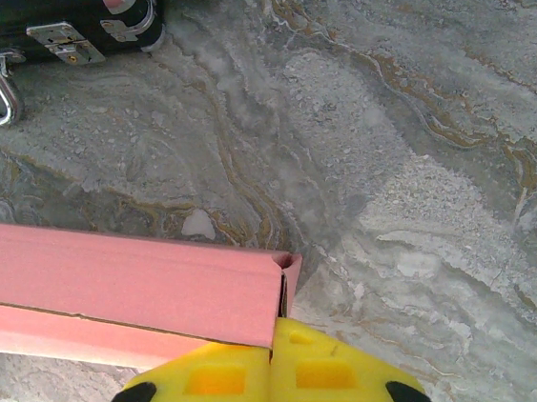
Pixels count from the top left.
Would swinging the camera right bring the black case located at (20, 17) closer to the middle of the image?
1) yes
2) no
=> 2)
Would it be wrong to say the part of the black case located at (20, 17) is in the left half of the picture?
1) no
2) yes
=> 1)
